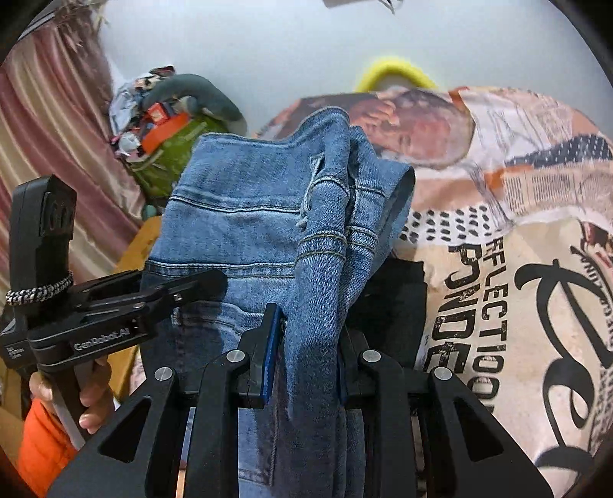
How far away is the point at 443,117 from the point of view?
25.5cm

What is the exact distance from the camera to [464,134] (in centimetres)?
23.4

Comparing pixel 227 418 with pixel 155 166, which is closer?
pixel 227 418

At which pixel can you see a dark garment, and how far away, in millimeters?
(391,303), 203 millimeters

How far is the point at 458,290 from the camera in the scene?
17.1 cm

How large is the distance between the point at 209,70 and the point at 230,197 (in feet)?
4.57

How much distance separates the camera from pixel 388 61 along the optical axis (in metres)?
0.72

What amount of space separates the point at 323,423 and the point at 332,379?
2.5 centimetres

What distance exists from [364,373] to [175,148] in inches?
51.08

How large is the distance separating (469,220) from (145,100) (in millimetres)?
1601

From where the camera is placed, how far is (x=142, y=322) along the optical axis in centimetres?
9.5

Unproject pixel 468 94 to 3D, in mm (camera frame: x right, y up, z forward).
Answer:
(266, 251, 236)

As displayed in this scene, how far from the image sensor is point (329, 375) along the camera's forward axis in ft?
0.27

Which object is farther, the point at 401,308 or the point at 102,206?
the point at 102,206

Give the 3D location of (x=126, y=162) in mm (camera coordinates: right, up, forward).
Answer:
(-1183, 624, 1218)

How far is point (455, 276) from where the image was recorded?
0.19 m

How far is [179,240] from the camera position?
14.5 cm

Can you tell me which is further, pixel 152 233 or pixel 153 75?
pixel 153 75
